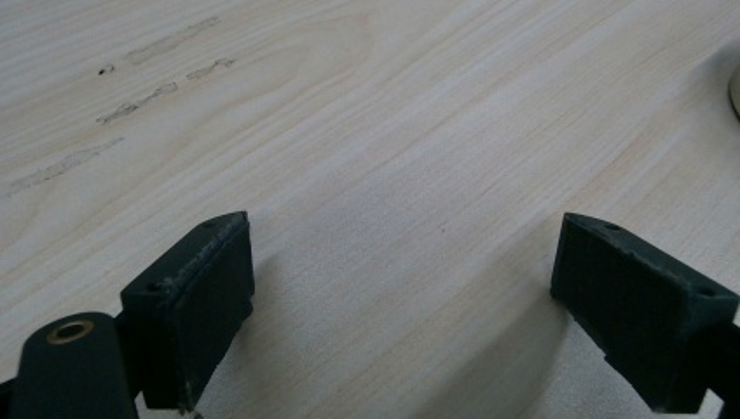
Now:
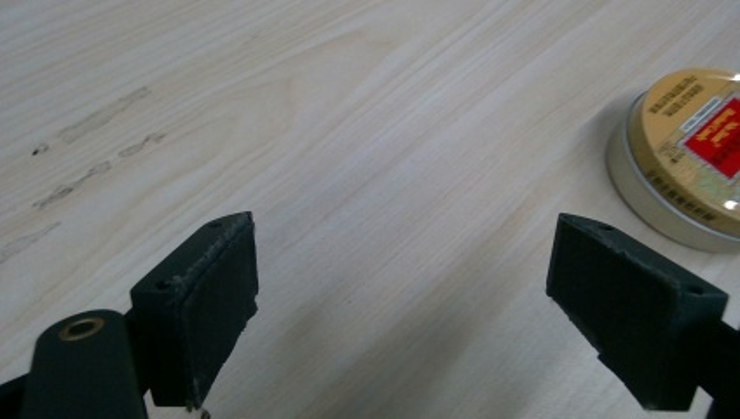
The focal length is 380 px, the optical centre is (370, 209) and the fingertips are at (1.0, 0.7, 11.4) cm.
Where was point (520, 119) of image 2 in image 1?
[623, 58]
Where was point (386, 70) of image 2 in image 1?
[470, 8]
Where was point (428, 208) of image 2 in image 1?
[526, 140]
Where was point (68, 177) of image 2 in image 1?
[134, 95]
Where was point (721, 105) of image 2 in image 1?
out of view
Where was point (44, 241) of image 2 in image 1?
[106, 155]
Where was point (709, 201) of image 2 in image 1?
out of view
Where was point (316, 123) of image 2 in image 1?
[397, 54]
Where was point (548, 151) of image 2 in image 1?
[659, 89]
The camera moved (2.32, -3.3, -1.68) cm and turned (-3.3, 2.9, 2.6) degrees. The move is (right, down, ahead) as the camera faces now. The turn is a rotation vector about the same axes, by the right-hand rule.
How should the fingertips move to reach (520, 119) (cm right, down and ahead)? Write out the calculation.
In image 1: (623, 58)
Lens distortion: small
Without the rotation = (623, 58) rotated by (3.3, -2.9, -2.6) degrees = (595, 26)
Parallax in y = 26 - 119 = -93 px
Pixels from centre = 26 - 209 = -183 px
Depth = (focal length * move down - pixels from centre * move ahead) / parallax = (380 * (-3.3) - (-183) * (-1.68)) / (-93) = (-1254 - 307.44) / (-93) = -1561.44 / (-93) = 16.8 cm
Right of the camera = (x - centre x) * depth / focal length = (520 - 370) * 16.8 / 380 = 6.6 cm
Down from the camera = (y - centre y) * depth / focal length = (119 - 209) * 16.8 / 380 = -4.0 cm
From the fingertips = (right, down, depth) - fingertips = (6.6, -4.0, 16.8) - (1.0, 0.7, 11.4) = (5.6, -4.7, 5.4) cm
Is that point where the fingertips would close? no
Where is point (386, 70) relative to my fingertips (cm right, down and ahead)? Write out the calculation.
In image 1: (470, 8)
Lens distortion: small
Without the rotation = (470, 8) rotated by (3.3, -2.9, -2.6) degrees = (443, -22)
Parallax in y = -22 - 70 = -92 px
Pixels from centre = -22 - 209 = -231 px
Depth = (focal length * move down - pixels from centre * move ahead) / parallax = (380 * (-3.3) - (-231) * (-1.68)) / (-92) = (-1254 - 388.08) / (-92) = -1642.08 / (-92) = 17.8 cm
Right of the camera = (x - centre x) * depth / focal length = (386 - 370) * 17.8 / 380 = 0.7 cm
Down from the camera = (y - centre y) * depth / focal length = (70 - 209) * 17.8 / 380 = -6.5 cm
From the fingertips = (right, down, depth) - fingertips = (0.7, -6.5, 17.8) - (1.0, 0.7, 11.4) = (-0.3, -7.2, 6.4) cm
Is that point where the fingertips would close? no
